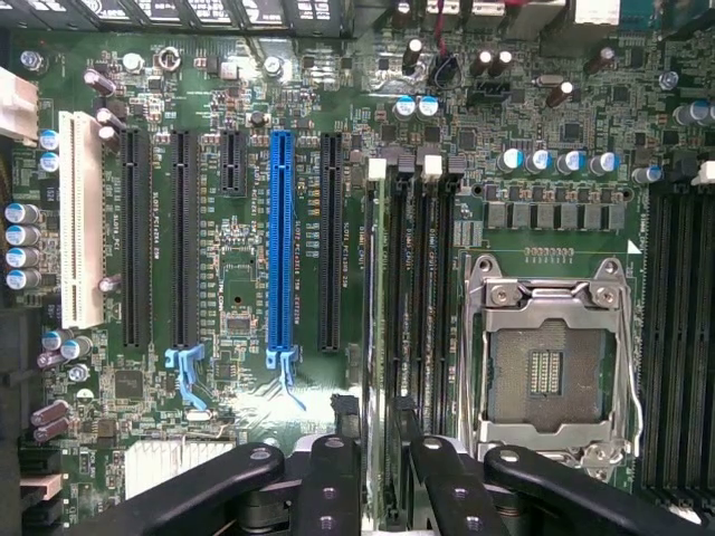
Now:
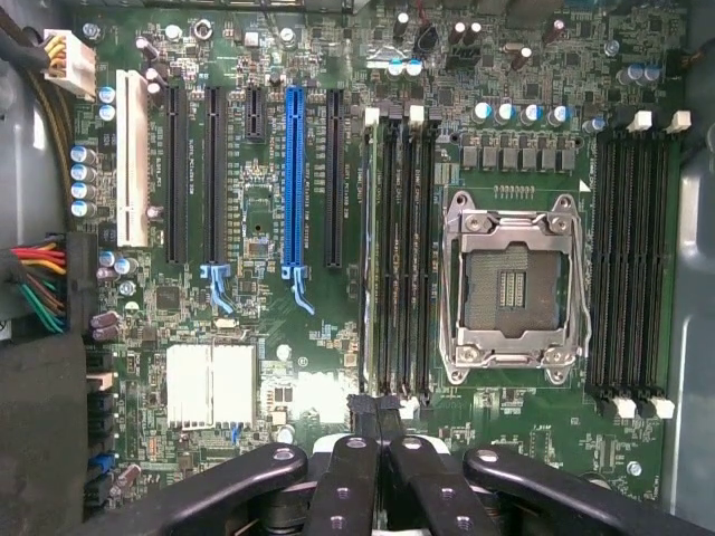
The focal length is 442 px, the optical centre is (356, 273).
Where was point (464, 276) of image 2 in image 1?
[488, 358]
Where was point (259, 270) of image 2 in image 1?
[240, 351]
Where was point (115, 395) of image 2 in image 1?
[65, 501]
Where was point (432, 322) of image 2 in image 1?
[450, 414]
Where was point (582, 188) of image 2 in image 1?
[631, 249]
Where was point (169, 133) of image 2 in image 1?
[126, 187]
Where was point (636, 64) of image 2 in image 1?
[699, 100]
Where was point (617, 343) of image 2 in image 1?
[673, 437]
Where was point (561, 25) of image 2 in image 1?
[610, 54]
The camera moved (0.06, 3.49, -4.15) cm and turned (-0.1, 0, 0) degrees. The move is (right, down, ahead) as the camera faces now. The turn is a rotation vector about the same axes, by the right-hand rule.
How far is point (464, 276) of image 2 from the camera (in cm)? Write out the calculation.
In image 1: (488, 358)
Lens distortion: small
Corrected for the turn = (488, 358) rotated by (0.1, 0, 0) degrees = (488, 357)
Shift in y = 357 − 276 = 81 px
Pixels from centre = 357 − 273 = 84 px
Depth = (focal length × move down − pixels from centre × move ahead) ÷ shift = (442 × 3.49 − 84 × (-4.15)) ÷ 81 = (1542.58 − (-348.6)) ÷ 81 = 1891.18 ÷ 81 = 23.3 cm
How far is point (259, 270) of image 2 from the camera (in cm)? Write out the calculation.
In image 1: (240, 351)
Lens distortion: small
Corrected for the turn = (240, 351) rotated by (0.1, 0, 0) degrees = (240, 350)
Shift in y = 350 − 270 = 80 px
Pixels from centre = 350 − 273 = 77 px
Depth = (focal length × move down − pixels from centre × move ahead) ÷ shift = (442 × 3.49 − 77 × (-4.15)) ÷ 80 = (1542.58 − (-319.55)) ÷ 80 = 1862.13 ÷ 80 = 23.3 cm
